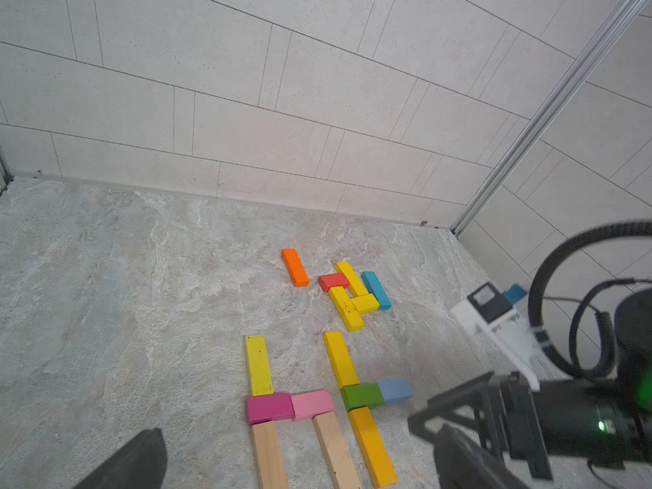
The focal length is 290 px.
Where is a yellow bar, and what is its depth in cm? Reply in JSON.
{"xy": [257, 348], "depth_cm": 42.7}
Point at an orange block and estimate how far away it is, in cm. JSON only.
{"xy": [300, 279], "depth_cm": 54.8}
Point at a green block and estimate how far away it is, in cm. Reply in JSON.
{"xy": [361, 395], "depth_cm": 42.8}
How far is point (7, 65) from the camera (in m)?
0.45
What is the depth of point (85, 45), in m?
0.45
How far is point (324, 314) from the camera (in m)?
0.52
